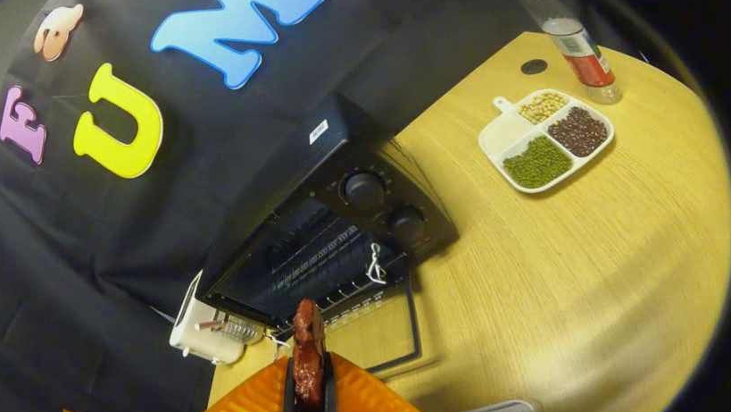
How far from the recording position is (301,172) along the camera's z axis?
0.889 ft

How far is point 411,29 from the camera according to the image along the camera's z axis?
0.475 m

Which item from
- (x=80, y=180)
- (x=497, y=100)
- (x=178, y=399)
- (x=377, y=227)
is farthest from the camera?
(x=178, y=399)

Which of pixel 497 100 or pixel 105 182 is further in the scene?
pixel 105 182

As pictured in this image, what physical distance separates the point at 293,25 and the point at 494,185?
1.610 ft

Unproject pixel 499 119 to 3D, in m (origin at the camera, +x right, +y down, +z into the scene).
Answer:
(0.196, -0.142, 0.364)

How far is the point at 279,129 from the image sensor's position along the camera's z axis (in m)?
0.593

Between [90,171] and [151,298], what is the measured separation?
0.592 m

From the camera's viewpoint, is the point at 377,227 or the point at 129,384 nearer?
the point at 377,227

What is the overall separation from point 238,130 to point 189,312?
1.540ft

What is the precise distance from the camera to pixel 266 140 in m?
0.604

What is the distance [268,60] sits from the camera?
50.0 centimetres

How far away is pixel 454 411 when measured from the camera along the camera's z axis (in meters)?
0.188

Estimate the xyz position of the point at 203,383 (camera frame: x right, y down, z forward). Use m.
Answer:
(-0.679, 0.888, 0.883)

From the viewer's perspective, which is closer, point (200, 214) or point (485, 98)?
point (485, 98)

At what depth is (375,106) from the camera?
575 mm

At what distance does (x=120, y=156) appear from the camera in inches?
22.07

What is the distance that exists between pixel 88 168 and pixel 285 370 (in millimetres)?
912

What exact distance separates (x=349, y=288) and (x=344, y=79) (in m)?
0.453

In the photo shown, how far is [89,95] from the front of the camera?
0.439 m

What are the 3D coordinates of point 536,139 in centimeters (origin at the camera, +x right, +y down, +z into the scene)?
(21.0, -9.4, 29.4)

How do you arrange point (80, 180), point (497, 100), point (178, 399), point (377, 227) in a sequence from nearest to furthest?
1. point (377, 227)
2. point (497, 100)
3. point (80, 180)
4. point (178, 399)

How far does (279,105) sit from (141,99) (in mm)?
354
